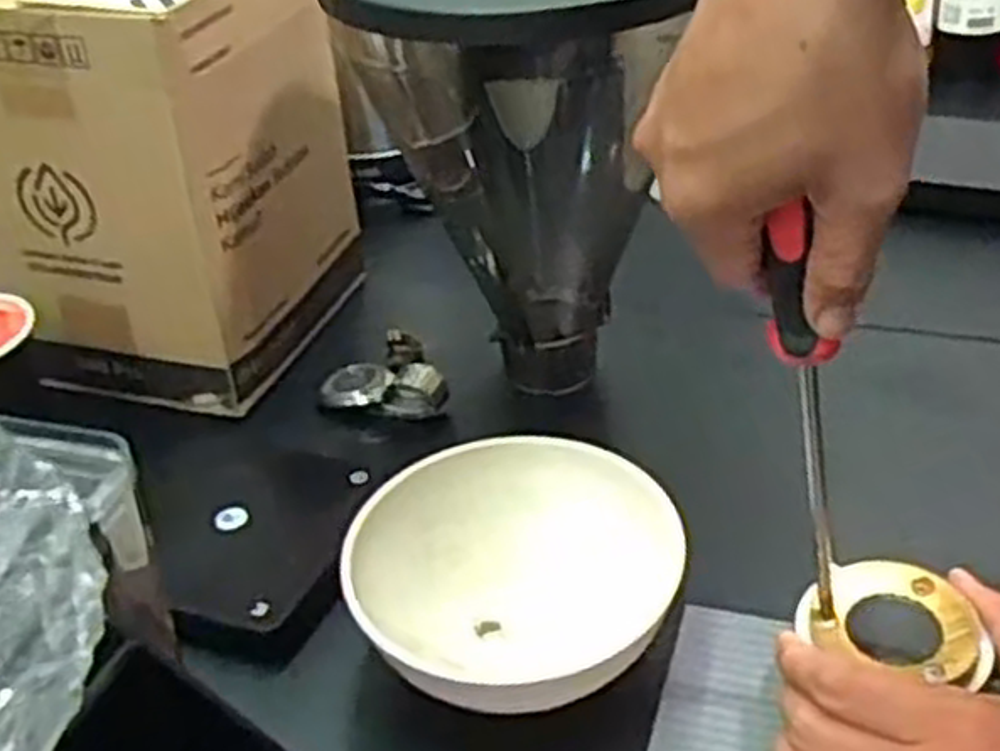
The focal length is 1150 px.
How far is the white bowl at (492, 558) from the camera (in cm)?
50.6
